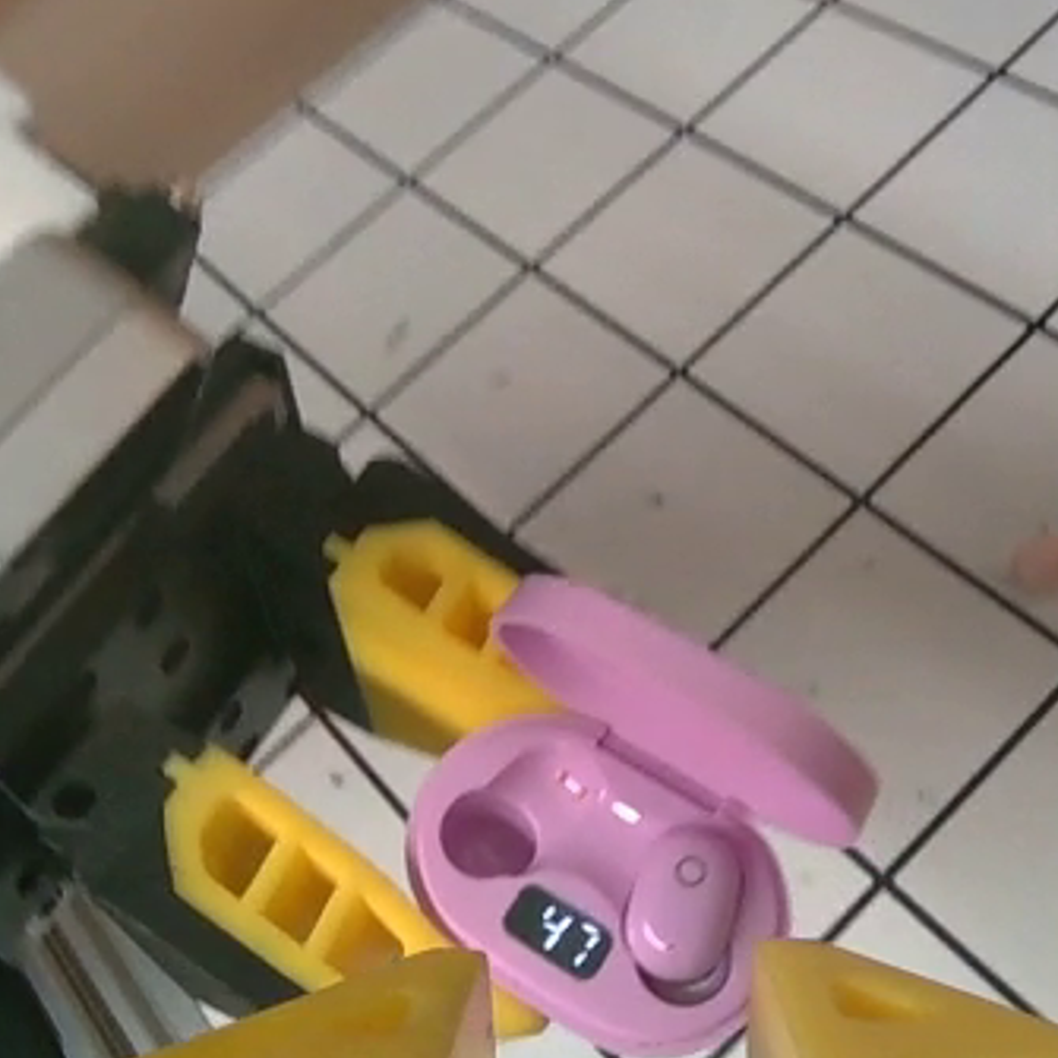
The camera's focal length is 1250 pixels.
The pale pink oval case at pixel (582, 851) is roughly 2 inches across.
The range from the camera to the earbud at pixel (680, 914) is 7 inches.
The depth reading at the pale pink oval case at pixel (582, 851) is 7 inches.
